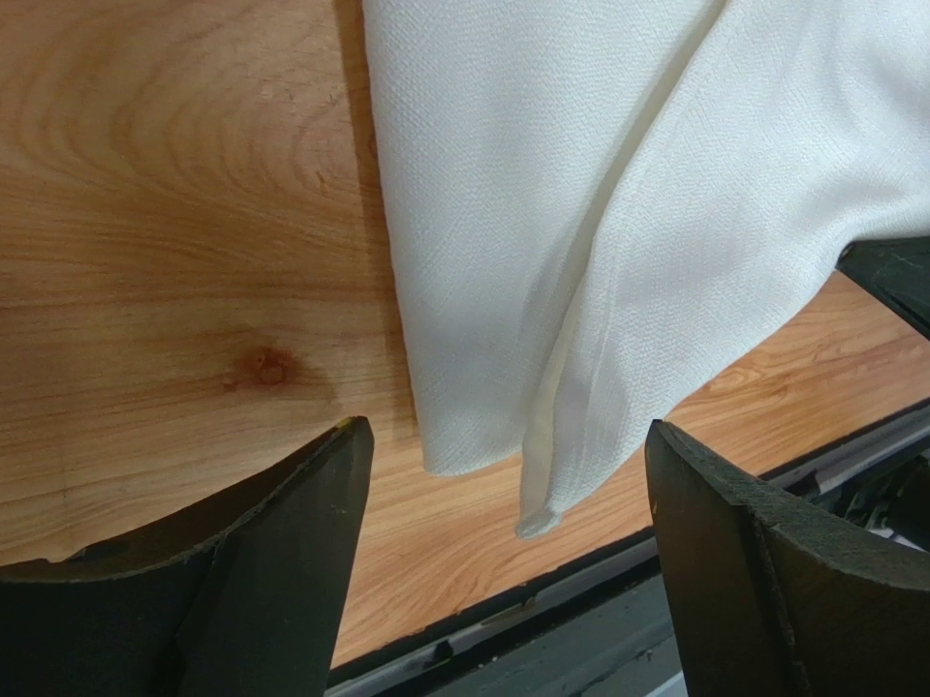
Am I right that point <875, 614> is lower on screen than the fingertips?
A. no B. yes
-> B
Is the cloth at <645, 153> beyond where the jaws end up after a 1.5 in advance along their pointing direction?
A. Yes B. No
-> A
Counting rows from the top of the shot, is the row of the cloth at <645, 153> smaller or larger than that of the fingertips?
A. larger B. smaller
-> B
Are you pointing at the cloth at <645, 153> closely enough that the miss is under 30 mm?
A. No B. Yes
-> A
